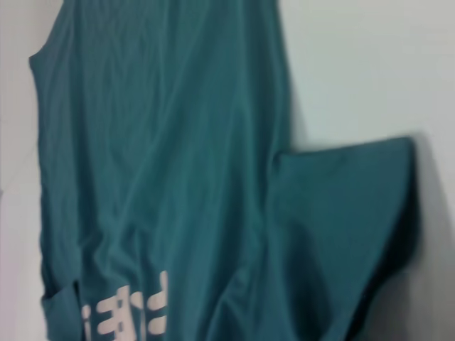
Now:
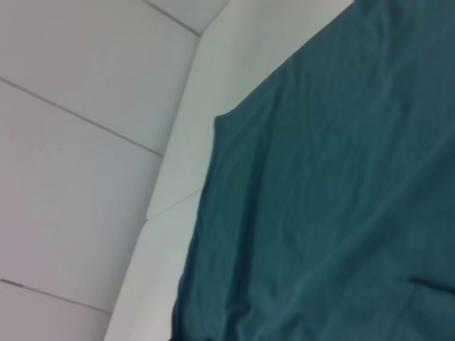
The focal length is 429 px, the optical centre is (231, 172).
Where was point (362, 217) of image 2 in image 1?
[164, 111]
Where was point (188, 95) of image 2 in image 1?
[4, 43]
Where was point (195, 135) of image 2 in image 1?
[19, 84]
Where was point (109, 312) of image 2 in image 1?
out of view
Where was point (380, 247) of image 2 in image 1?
[180, 134]
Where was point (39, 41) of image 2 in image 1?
out of view
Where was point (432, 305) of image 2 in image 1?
[223, 169]
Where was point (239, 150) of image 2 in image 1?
[59, 85]
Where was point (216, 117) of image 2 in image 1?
[30, 58]
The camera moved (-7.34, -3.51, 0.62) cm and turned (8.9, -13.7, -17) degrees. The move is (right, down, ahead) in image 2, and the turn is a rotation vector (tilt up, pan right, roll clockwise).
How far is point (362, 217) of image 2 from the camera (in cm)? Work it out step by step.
In image 1: (164, 111)
Lens distortion: small
Corrected for the turn = (164, 111) rotated by (-8.9, 13.7, 17) degrees = (277, 176)
Shift in x = 277 - 362 = -85 px
Pixels from centre = 277 - 231 = 46 px
Depth = (focal length · move right - pixels from centre · move ahead) / shift = (429 · (-7.34) - 46 · 0.62) / (-85) = (-3148.86 - 28.52) / (-85) = -3177.38 / (-85) = 37.4 cm
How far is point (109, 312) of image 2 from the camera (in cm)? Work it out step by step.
In image 1: out of view, so can't triangulate
Estimated depth ≈ 99.1 cm
